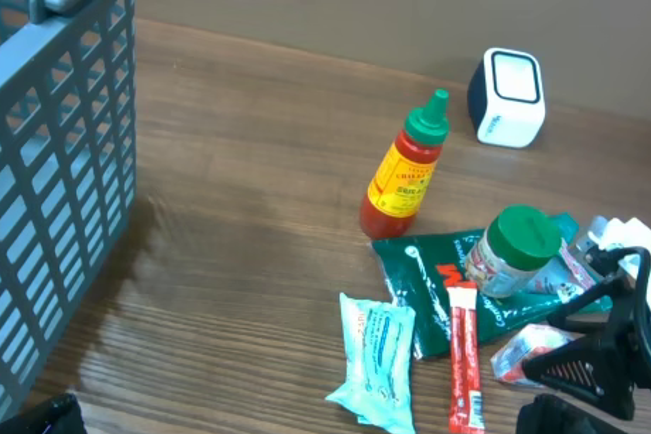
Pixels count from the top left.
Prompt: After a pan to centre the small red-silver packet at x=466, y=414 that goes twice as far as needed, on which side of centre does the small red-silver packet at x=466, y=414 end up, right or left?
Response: left

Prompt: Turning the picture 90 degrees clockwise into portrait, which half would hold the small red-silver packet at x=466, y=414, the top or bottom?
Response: bottom

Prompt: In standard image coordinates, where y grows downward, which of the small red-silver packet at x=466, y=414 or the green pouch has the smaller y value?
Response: the green pouch

